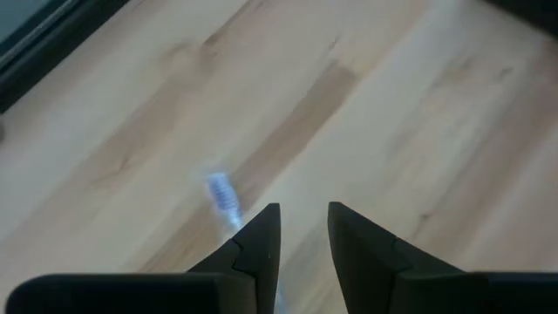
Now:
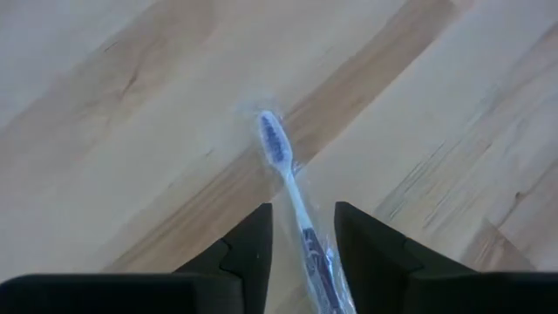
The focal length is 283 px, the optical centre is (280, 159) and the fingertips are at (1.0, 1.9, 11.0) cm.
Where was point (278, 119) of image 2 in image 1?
[226, 178]
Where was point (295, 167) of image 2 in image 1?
[239, 215]
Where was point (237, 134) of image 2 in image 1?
[195, 193]
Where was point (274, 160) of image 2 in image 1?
[223, 211]
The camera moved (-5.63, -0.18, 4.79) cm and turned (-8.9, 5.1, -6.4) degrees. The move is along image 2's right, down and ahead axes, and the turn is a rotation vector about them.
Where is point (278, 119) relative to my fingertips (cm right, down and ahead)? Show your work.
In image 1: (226, 178)
Lens distortion: small
Corrected for the turn = (226, 178) rotated by (8.9, -5.1, 6.4) degrees = (200, 126)
Parallax in x = 200 − 278 = -78 px
Pixels from centre = 200 − 280 = -80 px
Depth = (focal length × move right − pixels from centre × move ahead) ÷ parallax = (283 × (-5.63) − (-80) × 4.79) ÷ (-78) = (-1593.29 − (-383.2)) ÷ (-78) = -1210.09 ÷ (-78) = 15.5 cm
Right of the camera = (x − centre x) × depth ÷ focal length = (278 − 280) × 15.5 ÷ 283 = -0.1 cm
Down from the camera = (y − centre y) × depth ÷ focal length = (119 − 159) × 15.5 ÷ 283 = -2.2 cm
From the fingertips = (right, down, depth) − fingertips = (-0.1, -2.2, 15.5) − (1.0, 1.9, 11.0) = (-1.1, -4.1, 4.5) cm
Would closing now pinch that exact spot? no
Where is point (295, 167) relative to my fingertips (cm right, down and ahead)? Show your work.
In image 1: (239, 215)
Lens distortion: small
Corrected for the turn = (239, 215) rotated by (8.9, -5.1, 6.4) degrees = (210, 165)
Parallax in x = 210 − 295 = -85 px
Pixels from centre = 210 − 280 = -70 px
Depth = (focal length × move right − pixels from centre × move ahead) ÷ parallax = (283 × (-5.63) − (-70) × 4.79) ÷ (-85) = (-1593.29 − (-335.3)) ÷ (-85) = -1257.99 ÷ (-85) = 14.8 cm
Right of the camera = (x − centre x) × depth ÷ focal length = (295 − 280) × 14.8 ÷ 283 = 0.8 cm
Down from the camera = (y − centre y) × depth ÷ focal length = (167 − 159) × 14.8 ÷ 283 = 0.4 cm
From the fingertips = (right, down, depth) − fingertips = (0.8, 0.4, 14.8) − (1.0, 1.9, 11.0) = (-0.2, -1.5, 3.8) cm
Would closing now pinch that exact spot? no
